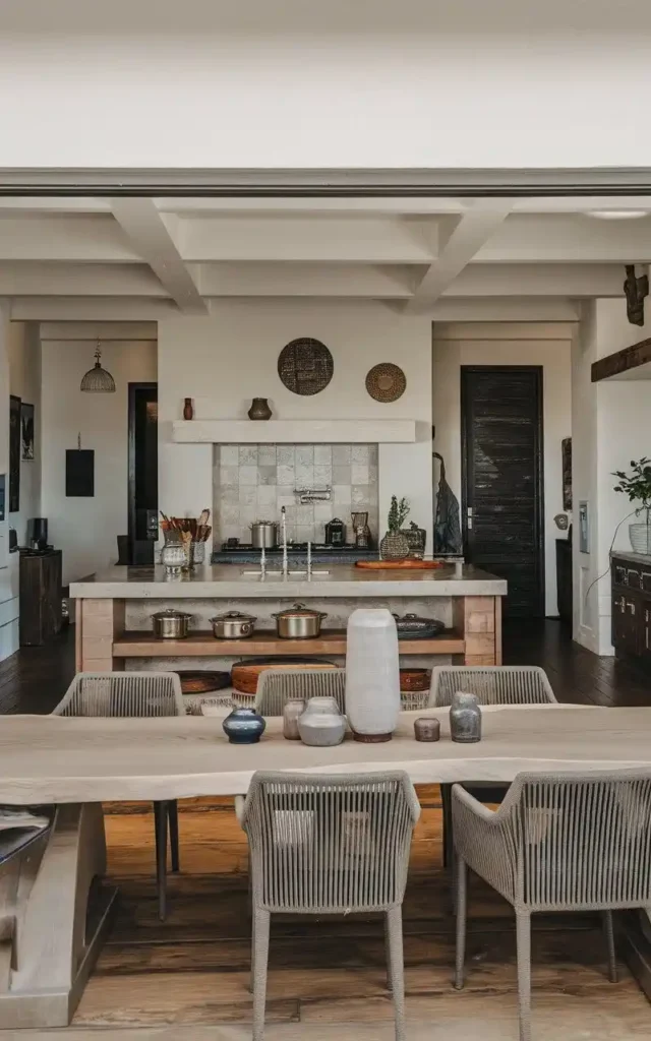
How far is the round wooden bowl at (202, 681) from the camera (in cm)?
510.5
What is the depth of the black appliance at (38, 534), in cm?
1043.8
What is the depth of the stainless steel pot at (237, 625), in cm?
528.1
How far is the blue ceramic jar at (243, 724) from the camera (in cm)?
306.6
